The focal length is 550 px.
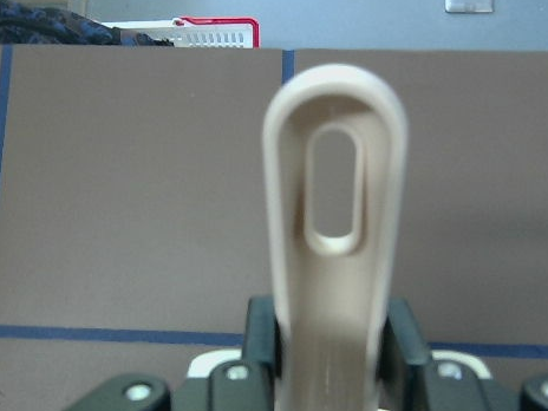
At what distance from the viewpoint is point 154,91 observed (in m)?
0.433

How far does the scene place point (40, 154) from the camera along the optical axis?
429 millimetres

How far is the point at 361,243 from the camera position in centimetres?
13.0

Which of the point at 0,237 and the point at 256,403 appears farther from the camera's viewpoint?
the point at 0,237

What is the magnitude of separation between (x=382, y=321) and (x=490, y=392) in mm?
34

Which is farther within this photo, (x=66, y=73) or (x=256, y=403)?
(x=66, y=73)

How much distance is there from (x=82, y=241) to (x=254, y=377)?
1.127 feet

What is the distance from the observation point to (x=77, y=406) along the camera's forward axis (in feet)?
0.311

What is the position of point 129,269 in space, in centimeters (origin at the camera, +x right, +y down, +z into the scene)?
(-10.8, 4.8, 41.2)

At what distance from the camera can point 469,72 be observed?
42.8cm

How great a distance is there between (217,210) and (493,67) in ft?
0.799

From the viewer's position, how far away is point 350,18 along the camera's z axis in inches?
44.37

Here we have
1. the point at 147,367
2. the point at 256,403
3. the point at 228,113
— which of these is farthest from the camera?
the point at 228,113

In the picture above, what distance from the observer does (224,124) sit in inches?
16.82

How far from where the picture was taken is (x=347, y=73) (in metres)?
0.108

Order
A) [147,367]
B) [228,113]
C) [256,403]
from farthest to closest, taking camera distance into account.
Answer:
[228,113], [147,367], [256,403]

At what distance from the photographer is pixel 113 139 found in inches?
16.86

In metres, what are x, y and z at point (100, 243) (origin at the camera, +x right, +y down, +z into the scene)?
(-0.131, 0.029, 0.417)

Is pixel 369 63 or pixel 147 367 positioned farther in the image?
pixel 369 63

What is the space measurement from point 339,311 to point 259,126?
0.302 metres

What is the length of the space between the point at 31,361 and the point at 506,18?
1083 mm

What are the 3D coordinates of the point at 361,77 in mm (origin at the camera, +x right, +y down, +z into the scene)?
(17, -25, 108)
